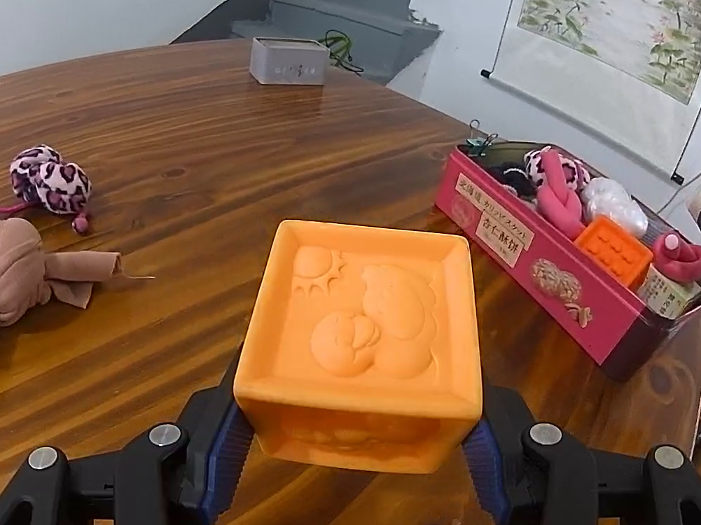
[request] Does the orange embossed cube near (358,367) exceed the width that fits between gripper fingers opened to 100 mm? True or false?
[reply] False
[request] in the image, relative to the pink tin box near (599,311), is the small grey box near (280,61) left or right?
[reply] left
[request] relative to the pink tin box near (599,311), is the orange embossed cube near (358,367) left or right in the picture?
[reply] left
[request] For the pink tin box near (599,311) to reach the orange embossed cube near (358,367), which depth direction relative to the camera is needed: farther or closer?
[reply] closer
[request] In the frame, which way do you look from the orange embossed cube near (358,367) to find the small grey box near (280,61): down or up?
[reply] up
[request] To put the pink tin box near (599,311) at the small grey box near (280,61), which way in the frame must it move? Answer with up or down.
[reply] up
